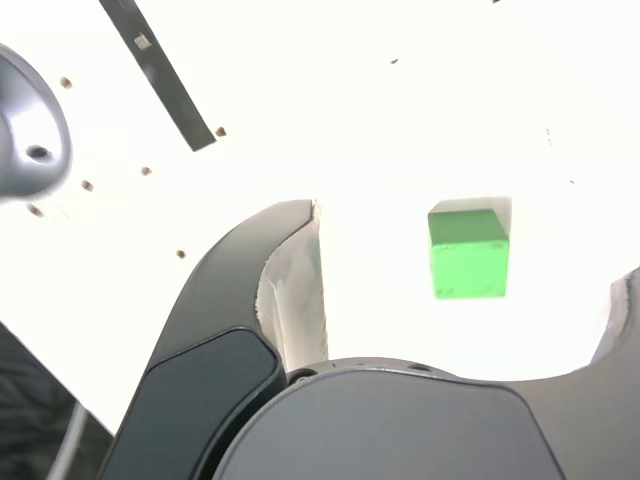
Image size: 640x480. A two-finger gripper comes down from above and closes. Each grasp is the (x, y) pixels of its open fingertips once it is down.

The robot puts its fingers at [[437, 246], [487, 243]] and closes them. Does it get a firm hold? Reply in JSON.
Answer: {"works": false, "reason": "too_narrow"}

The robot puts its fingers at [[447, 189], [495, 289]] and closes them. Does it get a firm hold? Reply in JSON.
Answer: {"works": true}

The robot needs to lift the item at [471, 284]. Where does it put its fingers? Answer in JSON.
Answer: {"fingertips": [[409, 249], [517, 241]]}

